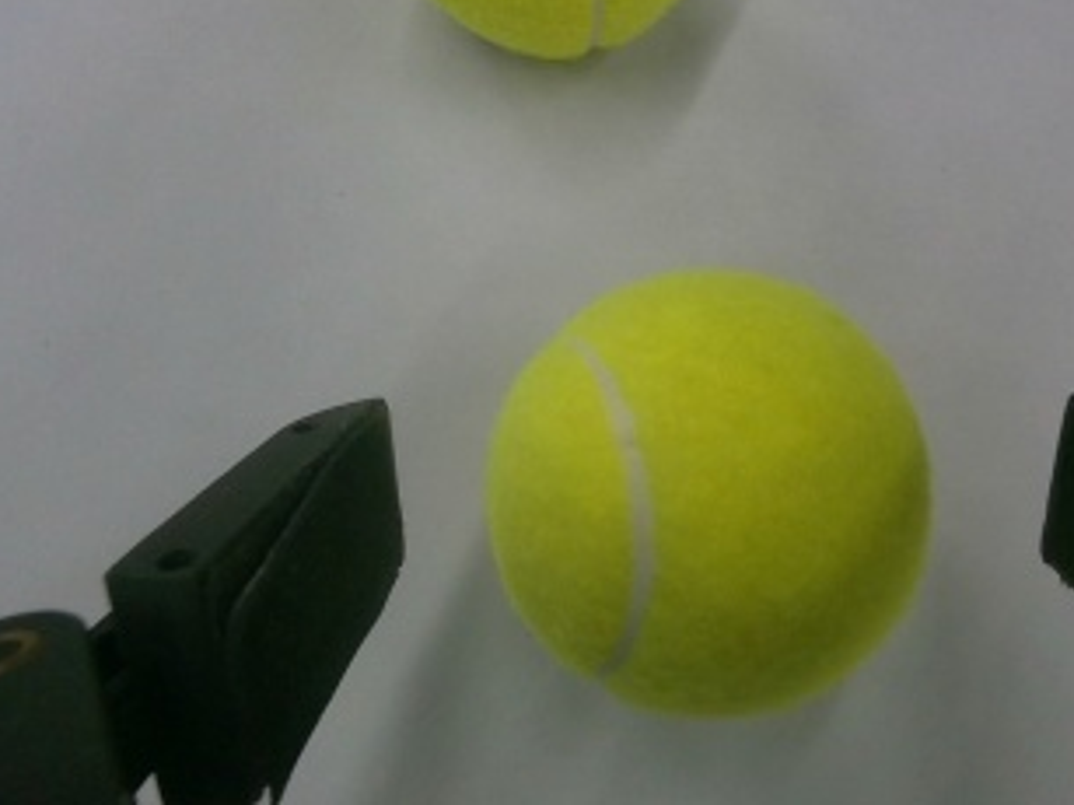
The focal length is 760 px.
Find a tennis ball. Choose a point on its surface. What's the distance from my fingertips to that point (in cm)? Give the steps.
Where the fingertips would meet: at (712, 435), depth ≈ 11.4 cm
Tennis ball: at (711, 477), depth ≈ 8.9 cm
Ahead = object depth - fingertip depth = 8.9 - 11.4 = -2.5 cm
Right of the fingertips ≈ -0.2 cm
Down from the fingertips ≈ 0.3 cm
Straight-line distance = sqrt(ahead^2 + right^2 + down^2) = sqrt((-2.5)^2 + (-0.2)^2 + 0.3^2) = 2.5 cm
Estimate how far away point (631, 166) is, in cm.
17.1
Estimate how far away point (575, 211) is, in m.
0.166
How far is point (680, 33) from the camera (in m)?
0.182
